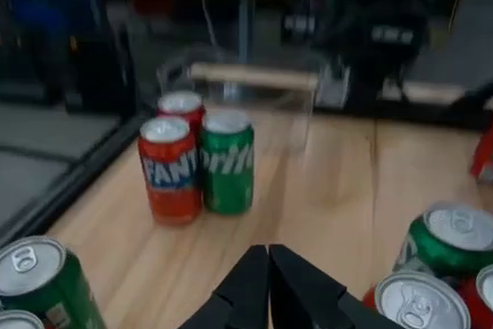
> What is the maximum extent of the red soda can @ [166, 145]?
About 125 millimetres, I think.
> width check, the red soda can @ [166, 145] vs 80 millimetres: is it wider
no
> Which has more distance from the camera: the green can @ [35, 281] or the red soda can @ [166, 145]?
The more distant is the red soda can.
